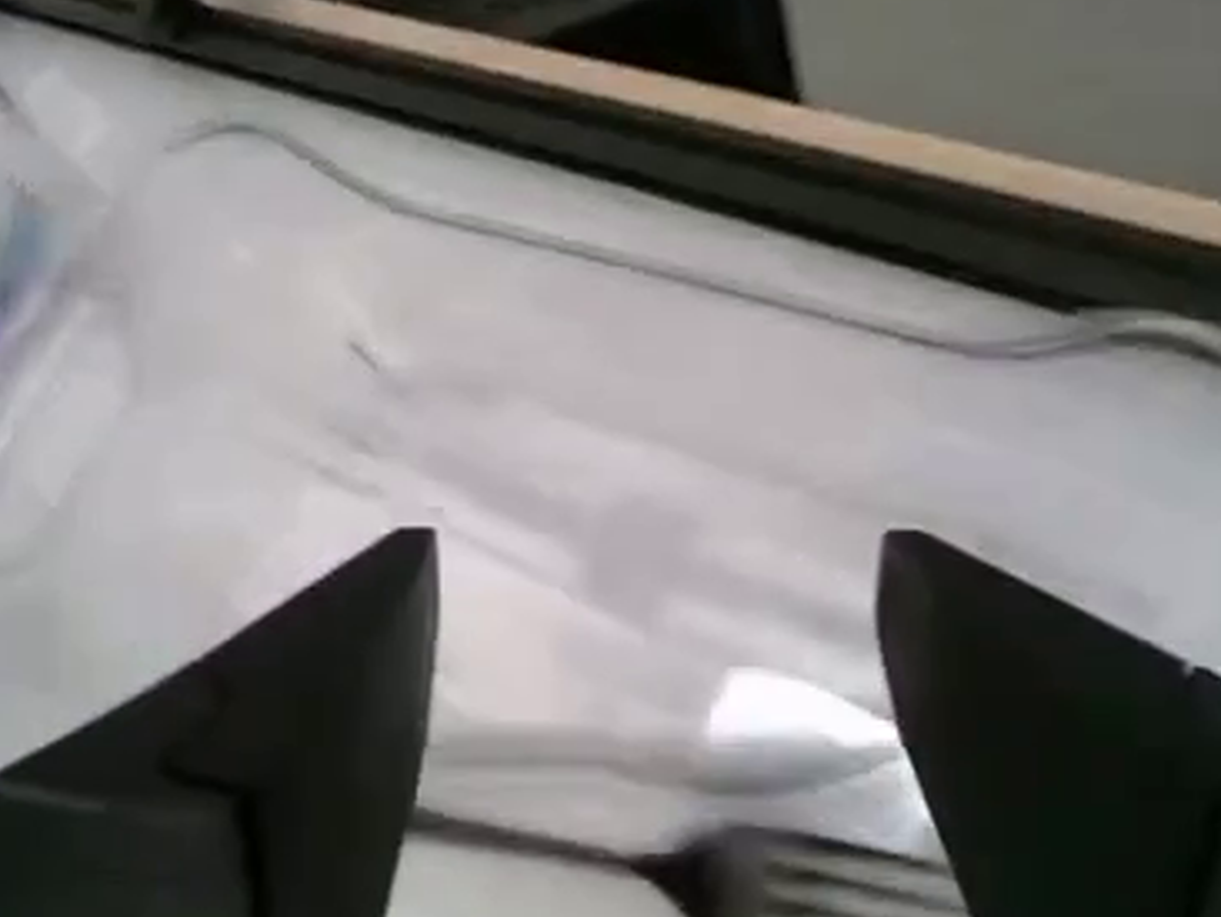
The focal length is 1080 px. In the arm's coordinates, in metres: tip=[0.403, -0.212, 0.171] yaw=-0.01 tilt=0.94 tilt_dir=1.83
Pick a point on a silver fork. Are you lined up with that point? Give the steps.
Silver fork: pixel (792, 891)
Spot straight below the gripper: (866, 829)
Gap right in the picture ≈ -0.018 m
Gap up in the picture ≈ -0.013 m
Picture right, in the arm's axes = (cos(yaw), sin(yaw)) = (cos(-0.01), sin(-0.01)) = (1.000, -0.010)
Picture up, in the arm's axes = (-sin(yaw), cos(yaw)) = (0.010, 1.000)
Move = gap right · picture right + gap up · picture up = -0.018 · (1.000, -0.010) + (-0.013) · (0.010, 1.000) = (-0.018, -0.013) m
Goal = tip + move = (0.403, -0.212) + (-0.018, -0.013) = (0.385, -0.225) m
Distance to move = √((-0.018)² + (-0.013)²) = 0.022 m
Lined up (within 0.02 m)? 0.022 ≥ 0.02, so no
